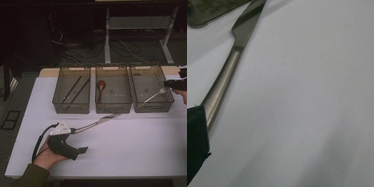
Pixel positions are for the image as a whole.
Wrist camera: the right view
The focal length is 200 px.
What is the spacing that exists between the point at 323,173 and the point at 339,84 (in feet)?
0.285

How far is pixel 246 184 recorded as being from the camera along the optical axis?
12.2 cm

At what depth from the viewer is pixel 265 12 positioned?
9.49 inches

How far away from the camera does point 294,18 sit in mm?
243

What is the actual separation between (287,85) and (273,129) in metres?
0.046

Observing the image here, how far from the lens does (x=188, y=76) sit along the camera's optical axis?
0.548 ft

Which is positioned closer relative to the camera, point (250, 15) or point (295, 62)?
point (295, 62)

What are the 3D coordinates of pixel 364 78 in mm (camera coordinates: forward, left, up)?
(196, -83, 15)

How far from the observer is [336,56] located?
0.211 meters

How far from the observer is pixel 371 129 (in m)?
0.161

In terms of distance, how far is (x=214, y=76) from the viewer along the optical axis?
0.171 m

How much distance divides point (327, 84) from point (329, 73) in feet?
0.050

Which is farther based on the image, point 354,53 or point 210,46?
point 354,53

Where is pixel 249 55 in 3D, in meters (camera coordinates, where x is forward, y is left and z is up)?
(0.192, 0.029, 0.036)

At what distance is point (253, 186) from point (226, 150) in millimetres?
29

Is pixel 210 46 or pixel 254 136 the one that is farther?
pixel 210 46

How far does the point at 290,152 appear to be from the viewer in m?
0.139
